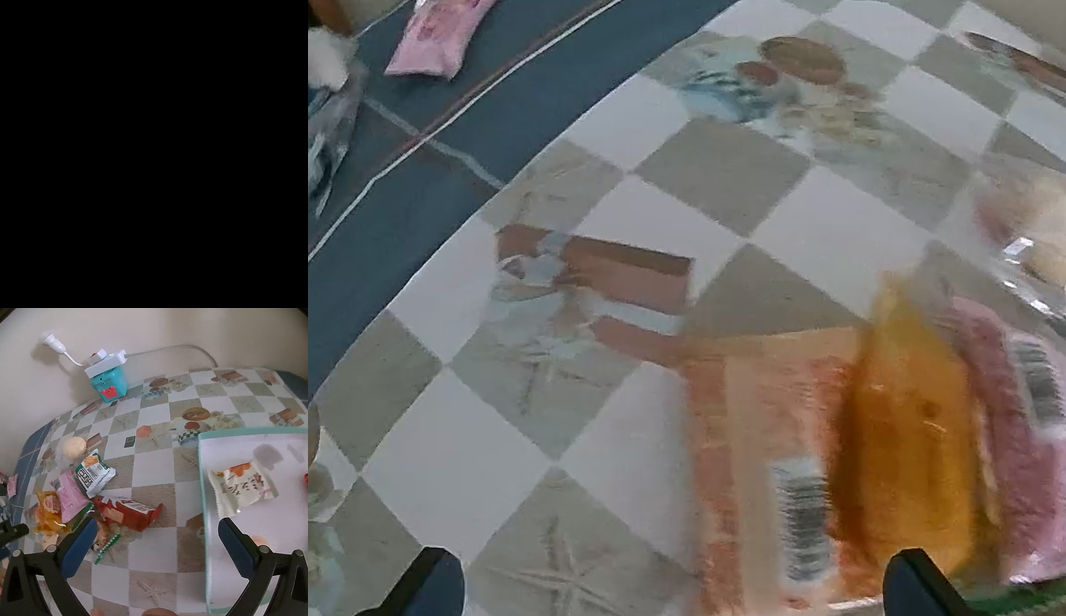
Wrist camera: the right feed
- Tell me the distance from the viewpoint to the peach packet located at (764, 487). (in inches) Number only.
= 5.9
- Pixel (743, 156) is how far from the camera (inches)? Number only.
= 9.9
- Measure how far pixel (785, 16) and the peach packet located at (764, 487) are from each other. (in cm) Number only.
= 29.2
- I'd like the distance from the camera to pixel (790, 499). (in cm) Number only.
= 14.6
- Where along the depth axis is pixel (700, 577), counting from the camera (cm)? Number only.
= 16.9
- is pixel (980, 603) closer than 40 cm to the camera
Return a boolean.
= True
